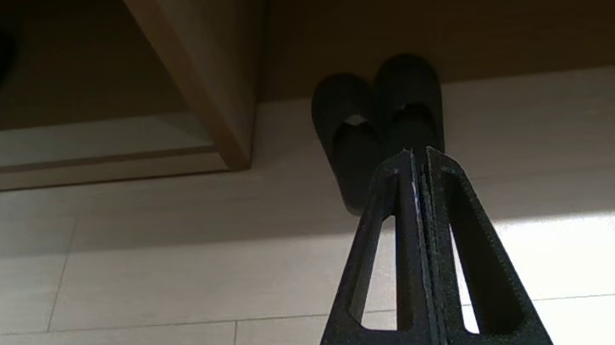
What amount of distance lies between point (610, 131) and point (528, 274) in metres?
0.271

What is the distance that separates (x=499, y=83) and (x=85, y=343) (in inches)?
29.52

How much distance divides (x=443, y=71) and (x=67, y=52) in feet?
2.160

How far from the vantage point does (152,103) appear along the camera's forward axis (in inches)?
36.10

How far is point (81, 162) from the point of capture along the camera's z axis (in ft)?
2.943

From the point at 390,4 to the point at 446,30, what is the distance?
12.4 cm

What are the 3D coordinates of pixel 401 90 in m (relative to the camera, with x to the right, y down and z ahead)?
(0.151, -0.131, 0.862)

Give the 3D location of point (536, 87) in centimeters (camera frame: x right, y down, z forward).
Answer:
(37.5, -14.0, 86.8)

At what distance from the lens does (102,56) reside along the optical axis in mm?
1001

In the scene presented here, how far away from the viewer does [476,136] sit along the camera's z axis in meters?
0.848

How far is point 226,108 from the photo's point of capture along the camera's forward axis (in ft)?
2.667

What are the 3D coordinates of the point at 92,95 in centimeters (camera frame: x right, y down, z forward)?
(-34.9, -12.8, 95.7)

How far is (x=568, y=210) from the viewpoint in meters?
0.753

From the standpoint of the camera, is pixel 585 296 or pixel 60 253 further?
pixel 60 253

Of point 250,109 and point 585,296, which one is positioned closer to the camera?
point 585,296

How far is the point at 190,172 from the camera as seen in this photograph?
0.921m

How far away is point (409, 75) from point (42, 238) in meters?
0.643

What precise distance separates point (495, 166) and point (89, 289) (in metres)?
0.643

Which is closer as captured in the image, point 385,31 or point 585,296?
point 585,296

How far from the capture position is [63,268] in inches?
35.11

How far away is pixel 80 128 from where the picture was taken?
0.924 m
